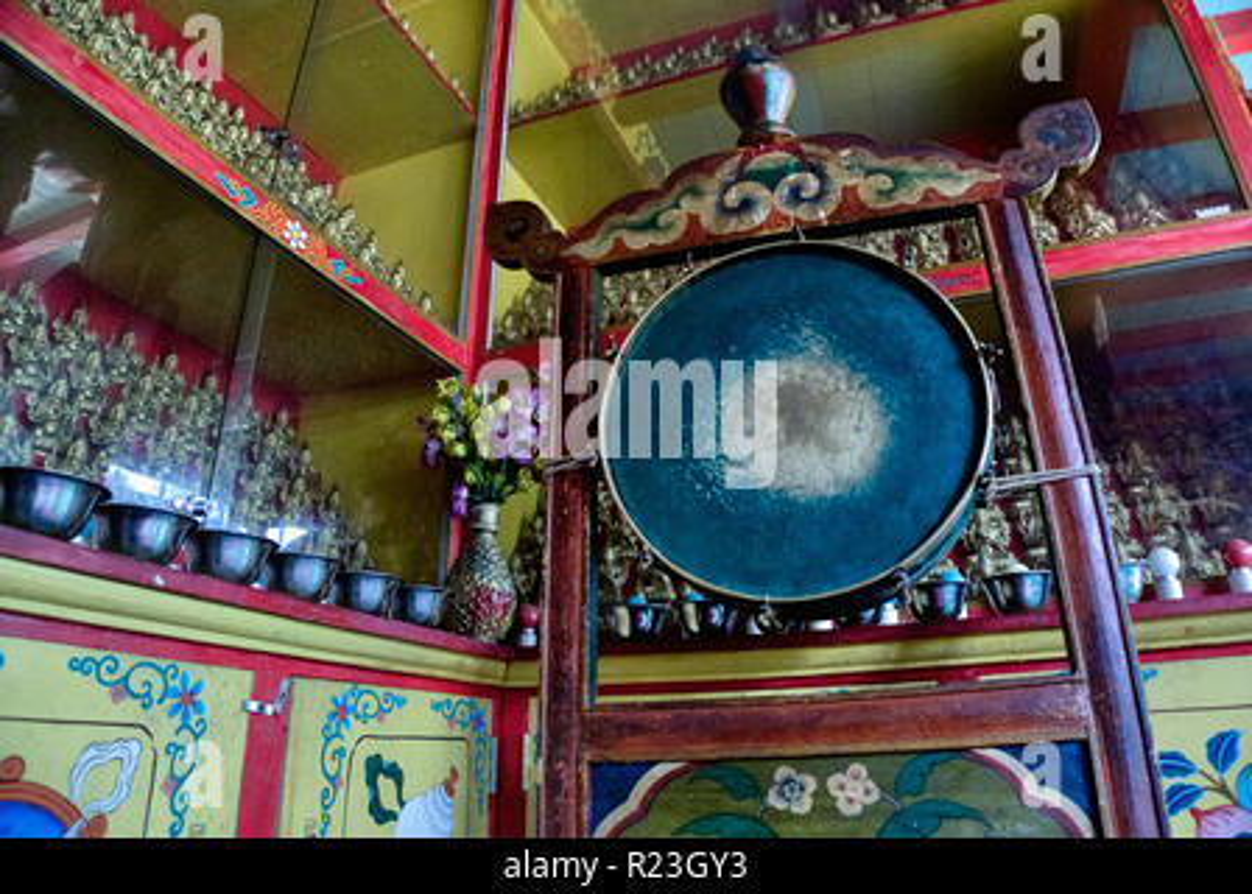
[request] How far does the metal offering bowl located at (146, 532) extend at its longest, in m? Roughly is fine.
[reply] 0.11 m
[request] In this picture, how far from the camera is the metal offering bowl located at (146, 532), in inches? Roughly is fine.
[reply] 47 in
